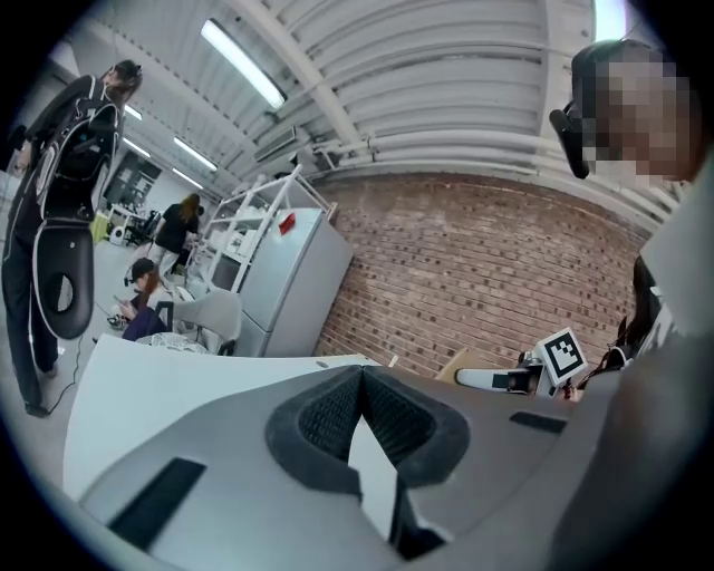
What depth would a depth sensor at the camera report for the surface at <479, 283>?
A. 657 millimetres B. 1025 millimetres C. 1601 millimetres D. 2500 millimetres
B. 1025 millimetres
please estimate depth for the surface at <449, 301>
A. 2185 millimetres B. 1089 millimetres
B. 1089 millimetres
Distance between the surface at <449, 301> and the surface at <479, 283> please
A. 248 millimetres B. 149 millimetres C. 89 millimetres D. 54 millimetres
A. 248 millimetres
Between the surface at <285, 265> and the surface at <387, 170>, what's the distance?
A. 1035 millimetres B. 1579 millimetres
B. 1579 millimetres
